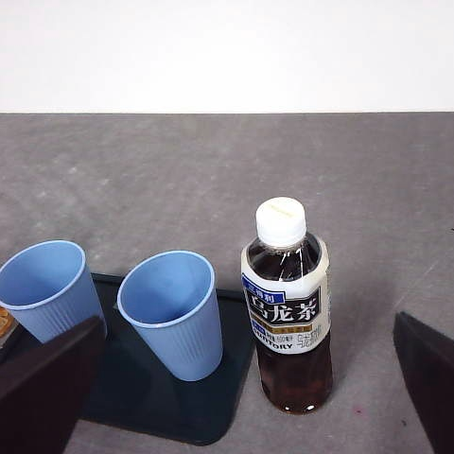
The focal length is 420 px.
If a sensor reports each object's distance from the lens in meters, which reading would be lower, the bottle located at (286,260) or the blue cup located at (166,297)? the bottle
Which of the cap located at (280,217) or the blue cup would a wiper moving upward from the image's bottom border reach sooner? the blue cup
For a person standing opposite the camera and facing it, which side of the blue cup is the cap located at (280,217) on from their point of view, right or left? left
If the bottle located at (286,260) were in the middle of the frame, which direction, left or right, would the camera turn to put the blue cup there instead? left
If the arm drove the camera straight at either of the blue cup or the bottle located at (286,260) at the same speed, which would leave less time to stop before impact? the bottle
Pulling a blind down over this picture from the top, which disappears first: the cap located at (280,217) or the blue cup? the cap
